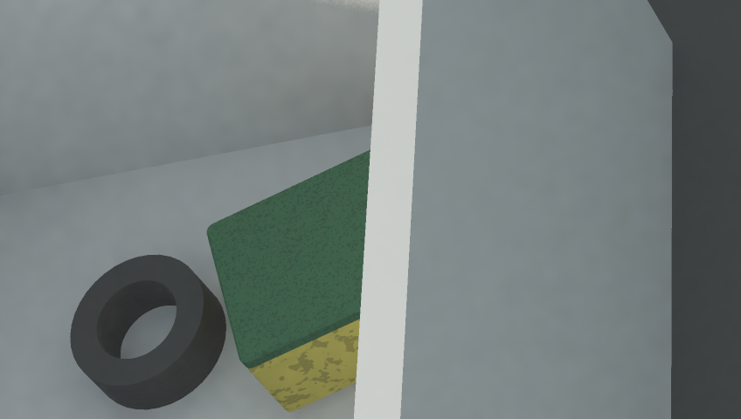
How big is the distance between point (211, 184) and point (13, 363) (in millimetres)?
99

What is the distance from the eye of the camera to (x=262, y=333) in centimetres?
109.0

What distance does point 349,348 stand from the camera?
109.5 centimetres

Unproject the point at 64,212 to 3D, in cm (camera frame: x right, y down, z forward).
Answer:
(-11.6, 0.1, 120.8)

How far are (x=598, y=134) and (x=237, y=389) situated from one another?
0.179 m

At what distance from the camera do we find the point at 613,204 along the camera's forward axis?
3.409 feet

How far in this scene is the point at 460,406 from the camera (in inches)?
34.40

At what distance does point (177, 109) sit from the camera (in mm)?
1168

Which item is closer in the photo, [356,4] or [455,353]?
[455,353]

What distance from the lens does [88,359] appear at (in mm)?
1142

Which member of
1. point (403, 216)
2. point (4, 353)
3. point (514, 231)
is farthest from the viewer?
point (4, 353)

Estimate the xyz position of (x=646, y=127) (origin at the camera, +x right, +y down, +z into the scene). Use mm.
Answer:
(94, -28, 1089)

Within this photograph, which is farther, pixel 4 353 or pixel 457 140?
pixel 4 353

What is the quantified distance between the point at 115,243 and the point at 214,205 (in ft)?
0.135

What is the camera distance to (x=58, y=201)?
1.213 m

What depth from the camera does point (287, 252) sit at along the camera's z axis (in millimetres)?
1104

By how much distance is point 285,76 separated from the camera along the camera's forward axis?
1.146 m

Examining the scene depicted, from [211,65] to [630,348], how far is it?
204 millimetres

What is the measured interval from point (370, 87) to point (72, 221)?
0.134 m

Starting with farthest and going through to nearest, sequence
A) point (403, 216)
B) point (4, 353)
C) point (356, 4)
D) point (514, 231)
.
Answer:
point (4, 353), point (356, 4), point (514, 231), point (403, 216)

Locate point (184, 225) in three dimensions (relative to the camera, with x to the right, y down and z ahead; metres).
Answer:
(-0.069, 0.006, 1.181)

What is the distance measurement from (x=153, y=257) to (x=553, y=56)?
0.212 m
